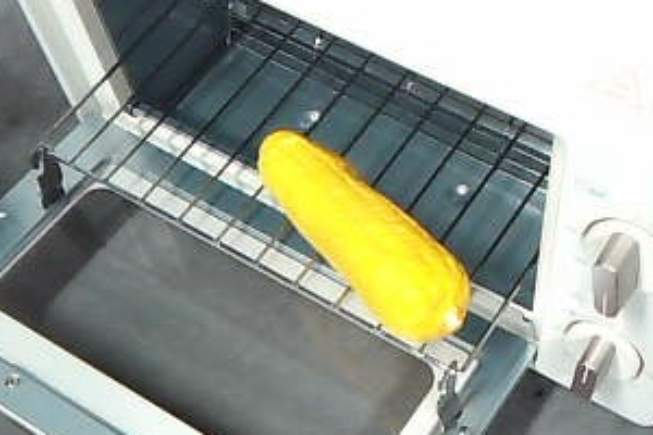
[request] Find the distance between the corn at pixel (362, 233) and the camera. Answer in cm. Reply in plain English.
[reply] The distance from the camera to the corn at pixel (362, 233) is 42.6 centimetres.
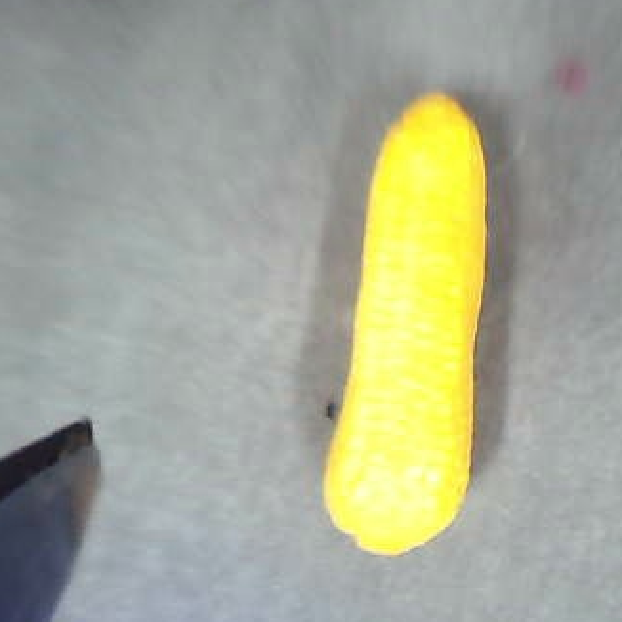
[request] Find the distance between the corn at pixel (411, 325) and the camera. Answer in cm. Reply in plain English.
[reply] The distance from the camera to the corn at pixel (411, 325) is 25.0 centimetres.
